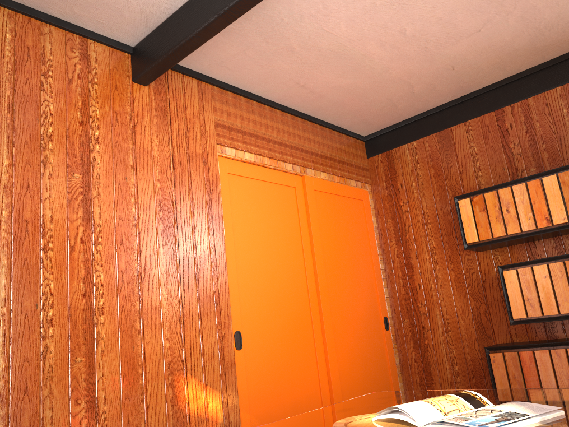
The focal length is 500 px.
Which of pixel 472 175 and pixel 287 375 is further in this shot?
pixel 472 175

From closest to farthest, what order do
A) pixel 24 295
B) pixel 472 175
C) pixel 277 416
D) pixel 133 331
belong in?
pixel 24 295, pixel 133 331, pixel 277 416, pixel 472 175

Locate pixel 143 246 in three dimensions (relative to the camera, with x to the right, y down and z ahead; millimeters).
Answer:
(-722, 171, 2546)

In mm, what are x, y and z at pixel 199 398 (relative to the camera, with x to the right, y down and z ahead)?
(-439, 957, 2567)

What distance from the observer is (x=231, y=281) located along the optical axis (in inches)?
117

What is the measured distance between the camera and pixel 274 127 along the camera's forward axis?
3.60m

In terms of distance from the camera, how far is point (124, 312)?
2380 mm

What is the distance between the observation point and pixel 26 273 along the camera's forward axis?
82.5 inches

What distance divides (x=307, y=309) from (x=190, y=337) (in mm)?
1064

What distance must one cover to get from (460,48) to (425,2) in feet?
2.08

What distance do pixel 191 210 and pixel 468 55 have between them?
209cm

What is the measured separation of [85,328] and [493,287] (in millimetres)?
2793

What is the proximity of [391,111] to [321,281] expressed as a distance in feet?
4.98

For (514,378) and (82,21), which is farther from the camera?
(514,378)

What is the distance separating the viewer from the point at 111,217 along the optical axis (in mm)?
2453

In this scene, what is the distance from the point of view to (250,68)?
3154 millimetres

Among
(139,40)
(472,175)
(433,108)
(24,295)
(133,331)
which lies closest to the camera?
(24,295)

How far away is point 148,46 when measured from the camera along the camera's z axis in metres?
2.67

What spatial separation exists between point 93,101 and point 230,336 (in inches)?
57.7

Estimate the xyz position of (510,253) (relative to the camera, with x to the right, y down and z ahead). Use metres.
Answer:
(1.62, 0.29, 3.57)

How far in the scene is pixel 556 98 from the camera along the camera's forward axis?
3.46 meters

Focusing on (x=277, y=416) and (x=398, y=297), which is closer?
(x=277, y=416)

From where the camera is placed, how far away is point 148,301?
249cm
